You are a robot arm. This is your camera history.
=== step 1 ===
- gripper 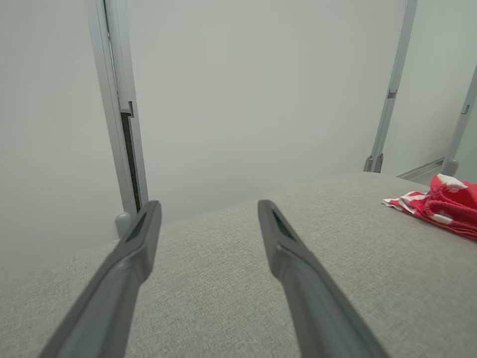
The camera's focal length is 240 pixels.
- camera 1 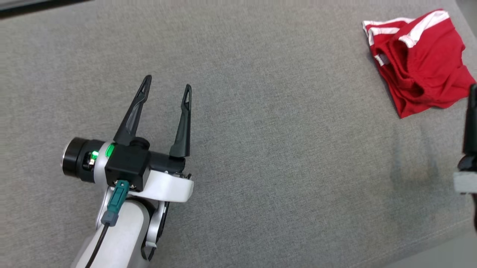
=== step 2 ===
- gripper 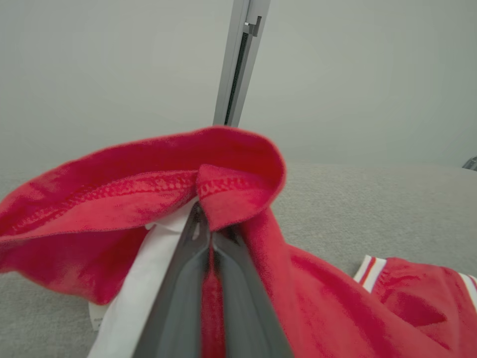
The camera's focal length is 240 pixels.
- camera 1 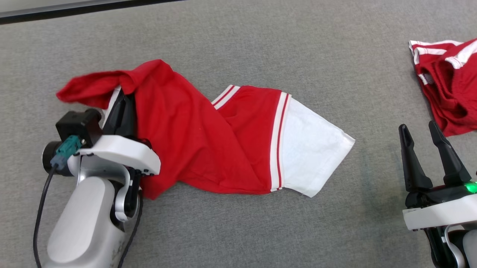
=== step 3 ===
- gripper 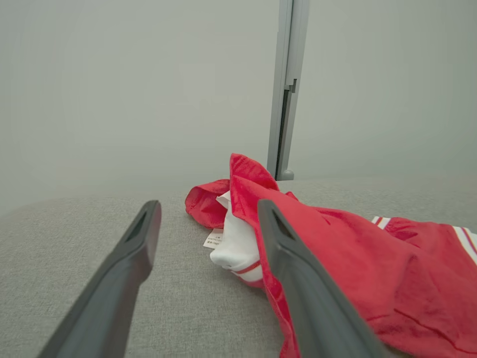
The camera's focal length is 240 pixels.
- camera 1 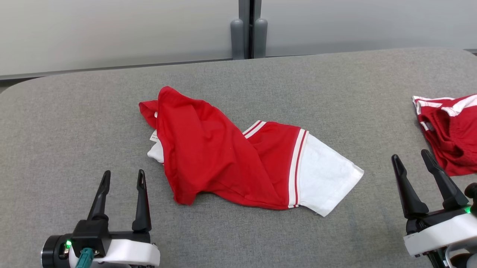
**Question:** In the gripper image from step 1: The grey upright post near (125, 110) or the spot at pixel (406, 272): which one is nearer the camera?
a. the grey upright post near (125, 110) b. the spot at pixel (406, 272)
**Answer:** b

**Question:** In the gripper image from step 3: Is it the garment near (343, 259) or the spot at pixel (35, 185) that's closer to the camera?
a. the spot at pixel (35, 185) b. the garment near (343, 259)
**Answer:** b

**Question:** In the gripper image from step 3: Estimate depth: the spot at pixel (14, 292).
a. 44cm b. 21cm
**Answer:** b

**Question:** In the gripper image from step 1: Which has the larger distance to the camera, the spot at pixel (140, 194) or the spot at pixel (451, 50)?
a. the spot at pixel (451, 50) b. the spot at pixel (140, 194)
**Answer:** a

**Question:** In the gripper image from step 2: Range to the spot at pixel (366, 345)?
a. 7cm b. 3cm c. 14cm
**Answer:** c

